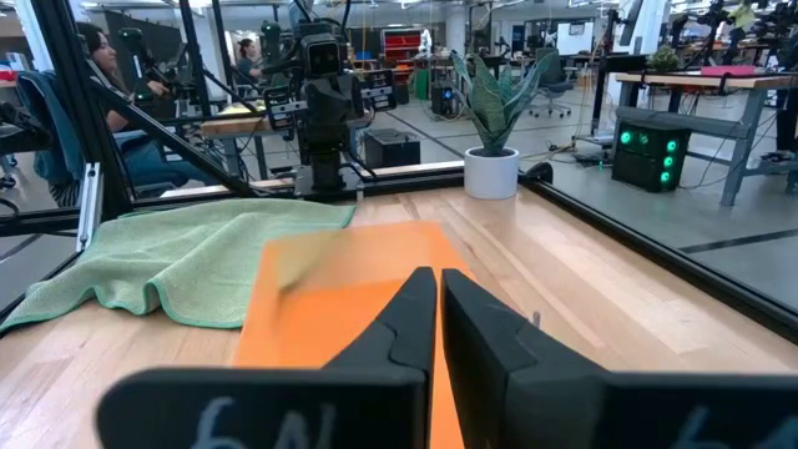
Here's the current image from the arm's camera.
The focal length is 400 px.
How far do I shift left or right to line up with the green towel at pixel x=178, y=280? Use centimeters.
Approximately 25.0 centimeters to the left.
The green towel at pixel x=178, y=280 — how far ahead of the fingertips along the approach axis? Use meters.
The green towel at pixel x=178, y=280 is 0.294 meters ahead.
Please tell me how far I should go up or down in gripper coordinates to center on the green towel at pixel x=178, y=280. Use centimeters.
It's 15.6 centimeters down.
